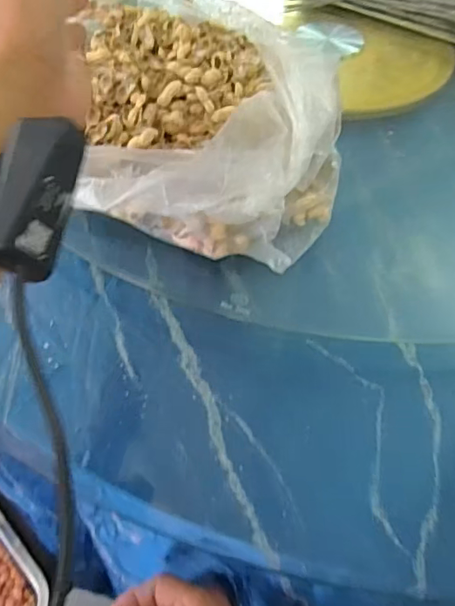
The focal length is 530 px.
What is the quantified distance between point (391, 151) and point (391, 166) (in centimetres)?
2.6

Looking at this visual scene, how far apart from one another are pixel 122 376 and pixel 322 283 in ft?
0.666

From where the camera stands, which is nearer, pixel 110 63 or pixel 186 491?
pixel 186 491

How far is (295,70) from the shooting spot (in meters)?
0.367

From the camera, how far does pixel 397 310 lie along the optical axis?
0.488 m

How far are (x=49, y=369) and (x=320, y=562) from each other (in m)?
0.246

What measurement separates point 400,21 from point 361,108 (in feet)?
0.659

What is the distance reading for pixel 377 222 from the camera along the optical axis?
1.800 ft

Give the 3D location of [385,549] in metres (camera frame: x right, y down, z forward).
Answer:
(0.104, 0.163, 0.375)

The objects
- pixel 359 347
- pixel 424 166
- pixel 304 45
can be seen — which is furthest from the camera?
pixel 424 166

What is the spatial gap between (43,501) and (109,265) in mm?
259

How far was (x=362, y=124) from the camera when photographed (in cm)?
64.0

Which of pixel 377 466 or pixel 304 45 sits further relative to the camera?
pixel 377 466

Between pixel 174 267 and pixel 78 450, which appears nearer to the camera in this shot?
pixel 78 450

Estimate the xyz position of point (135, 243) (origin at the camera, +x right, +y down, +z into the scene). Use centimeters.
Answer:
(-9.2, -6.0, 52.3)

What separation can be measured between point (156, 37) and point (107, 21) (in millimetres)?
54

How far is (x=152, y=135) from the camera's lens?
1.538ft

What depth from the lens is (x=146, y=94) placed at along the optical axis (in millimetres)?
489

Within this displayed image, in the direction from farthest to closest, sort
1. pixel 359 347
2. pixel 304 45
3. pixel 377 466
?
pixel 359 347
pixel 377 466
pixel 304 45

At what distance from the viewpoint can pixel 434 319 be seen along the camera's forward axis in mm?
484

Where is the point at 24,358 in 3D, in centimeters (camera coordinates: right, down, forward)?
(-17.0, 4.6, 44.3)

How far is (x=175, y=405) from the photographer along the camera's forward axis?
0.427 metres

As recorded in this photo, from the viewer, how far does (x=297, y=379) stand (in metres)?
0.448
